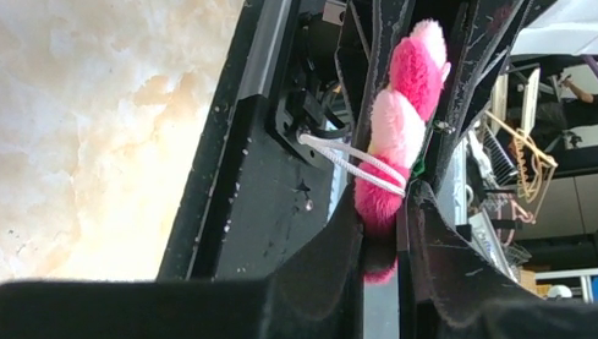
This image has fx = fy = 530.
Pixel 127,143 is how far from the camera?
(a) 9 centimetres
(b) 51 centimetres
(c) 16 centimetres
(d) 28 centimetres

d

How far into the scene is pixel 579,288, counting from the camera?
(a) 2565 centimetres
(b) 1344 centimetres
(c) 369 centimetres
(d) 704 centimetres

c

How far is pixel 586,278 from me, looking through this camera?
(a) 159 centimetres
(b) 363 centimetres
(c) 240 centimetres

b

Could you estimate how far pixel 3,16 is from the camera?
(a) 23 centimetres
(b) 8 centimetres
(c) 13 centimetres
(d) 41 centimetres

a

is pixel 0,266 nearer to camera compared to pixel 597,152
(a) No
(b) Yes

b

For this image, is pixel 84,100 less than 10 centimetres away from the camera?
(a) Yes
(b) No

b

